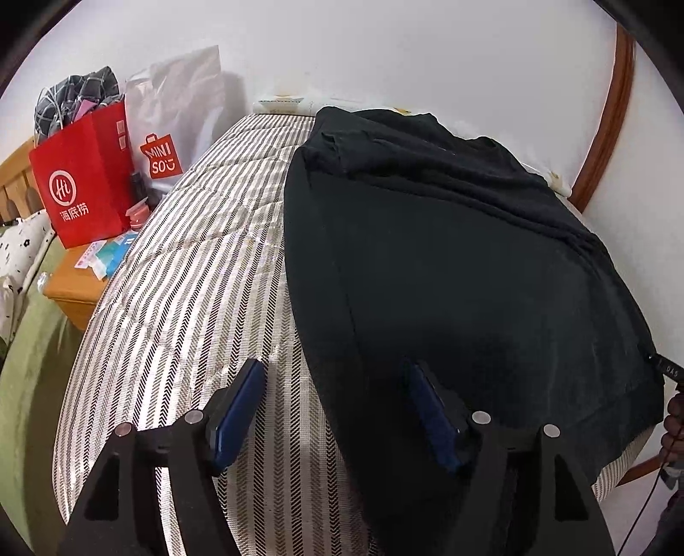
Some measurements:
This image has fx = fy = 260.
Q: Estimate the distance from the camera to the striped herringbone quilt @ [193, 274]. [cm]
A: 15.0cm
Q: Could you tell me how far apart the striped herringbone quilt @ [193, 274] and the point at [141, 414] really are (cm)?
A: 9.2cm
Q: Estimate, in the real 3D scene, the distance from the white Miniso bag @ [180, 116] to the small pink-lidded jar @ [138, 214]. [cm]
A: 20.3cm
Q: Please tell me the depth of the small pink-lidded jar @ [138, 214] as seen from the camera. [cm]
A: 38.3cm
